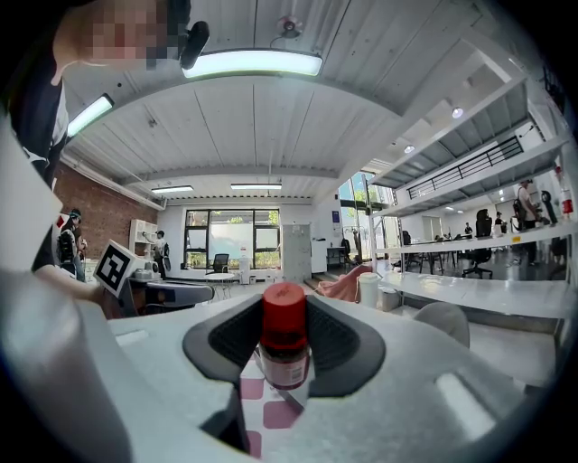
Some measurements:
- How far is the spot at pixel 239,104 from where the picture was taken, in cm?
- 134.5 centimeters
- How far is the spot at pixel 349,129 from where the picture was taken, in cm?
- 181.9 centimeters
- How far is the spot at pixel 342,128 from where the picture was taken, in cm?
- 181.4 centimeters
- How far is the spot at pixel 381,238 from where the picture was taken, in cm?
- 563.3 centimeters
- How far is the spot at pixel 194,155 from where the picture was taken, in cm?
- 218.7 centimeters
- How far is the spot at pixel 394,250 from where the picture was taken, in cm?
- 120.6 centimeters
